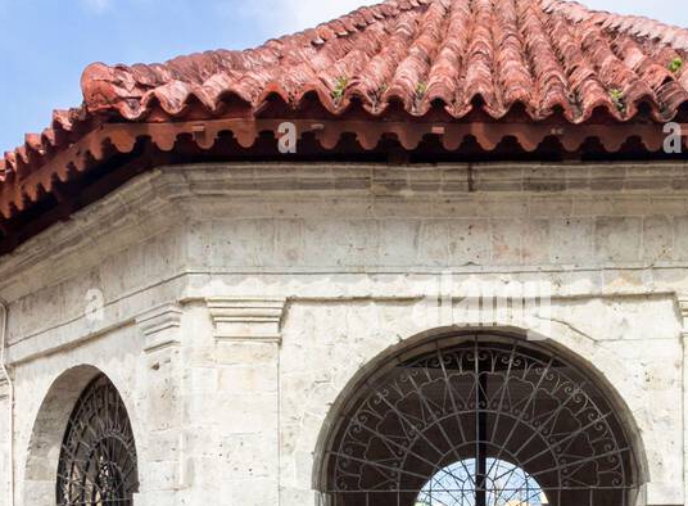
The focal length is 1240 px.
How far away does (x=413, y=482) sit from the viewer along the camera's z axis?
14.3 m

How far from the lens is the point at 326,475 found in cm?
828

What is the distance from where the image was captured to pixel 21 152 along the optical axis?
840 centimetres

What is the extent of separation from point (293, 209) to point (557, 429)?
6.75 meters

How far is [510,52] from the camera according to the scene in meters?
9.25

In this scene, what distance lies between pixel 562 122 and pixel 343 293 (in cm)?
186

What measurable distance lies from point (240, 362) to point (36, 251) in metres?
2.59

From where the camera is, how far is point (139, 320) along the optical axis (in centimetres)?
866

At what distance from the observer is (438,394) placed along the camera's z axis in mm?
12377

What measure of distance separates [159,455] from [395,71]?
120 inches

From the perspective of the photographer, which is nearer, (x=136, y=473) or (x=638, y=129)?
(x=638, y=129)

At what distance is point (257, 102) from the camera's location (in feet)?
24.0

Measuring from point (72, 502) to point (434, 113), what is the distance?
5.14 m

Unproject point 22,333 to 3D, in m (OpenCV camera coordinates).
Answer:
(-2.66, 0.68, 10.64)

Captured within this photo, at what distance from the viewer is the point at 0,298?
11.0 m

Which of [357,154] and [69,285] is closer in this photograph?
[357,154]

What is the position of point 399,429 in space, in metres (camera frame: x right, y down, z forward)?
(0.59, 1.86, 12.95)

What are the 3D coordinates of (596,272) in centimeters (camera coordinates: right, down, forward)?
(164, 12, 794)

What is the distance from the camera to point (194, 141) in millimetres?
7428

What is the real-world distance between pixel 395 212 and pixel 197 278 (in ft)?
4.41
